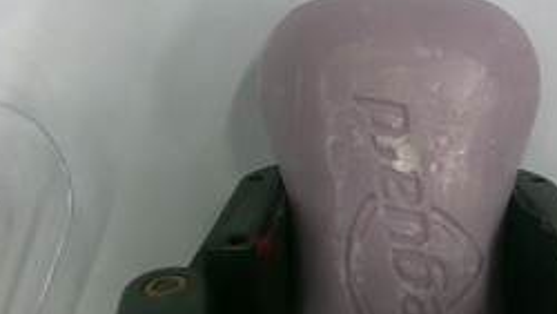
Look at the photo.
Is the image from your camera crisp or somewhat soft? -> Somewhat soft and grainy
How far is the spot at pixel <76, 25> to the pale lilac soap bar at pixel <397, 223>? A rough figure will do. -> around 9 cm
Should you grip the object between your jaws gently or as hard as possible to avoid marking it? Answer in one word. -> Gently
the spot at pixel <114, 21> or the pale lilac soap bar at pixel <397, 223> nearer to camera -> the pale lilac soap bar at pixel <397, 223>
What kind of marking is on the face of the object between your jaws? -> Engraved lettering and curved lines
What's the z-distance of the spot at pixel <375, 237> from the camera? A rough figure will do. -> around 8 cm
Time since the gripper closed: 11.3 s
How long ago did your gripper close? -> 11.3 s
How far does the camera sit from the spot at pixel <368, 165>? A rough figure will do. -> around 8 cm
